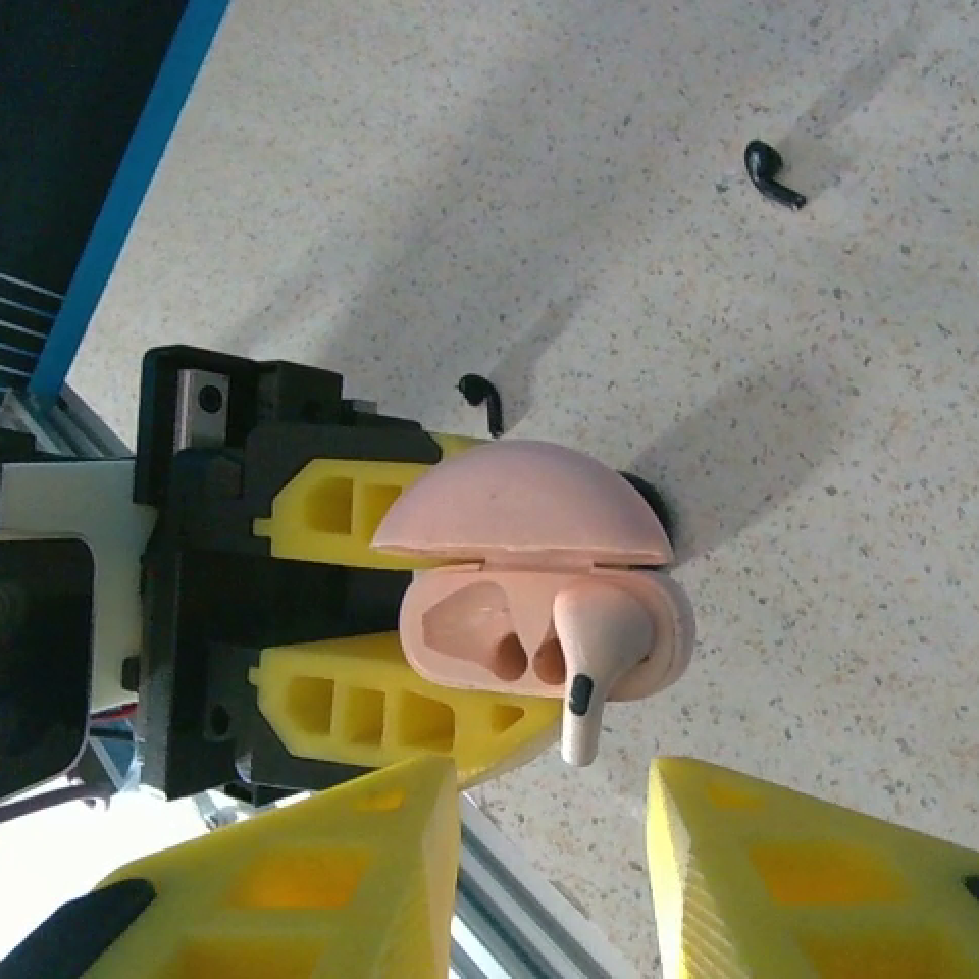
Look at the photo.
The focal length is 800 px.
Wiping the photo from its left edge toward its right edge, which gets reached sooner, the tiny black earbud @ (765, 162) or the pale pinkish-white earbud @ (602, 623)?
The pale pinkish-white earbud

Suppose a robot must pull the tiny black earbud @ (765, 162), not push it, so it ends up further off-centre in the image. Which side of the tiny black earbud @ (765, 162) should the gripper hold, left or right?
Right

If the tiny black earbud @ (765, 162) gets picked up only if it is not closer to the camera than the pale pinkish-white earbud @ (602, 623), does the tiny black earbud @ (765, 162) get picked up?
Yes

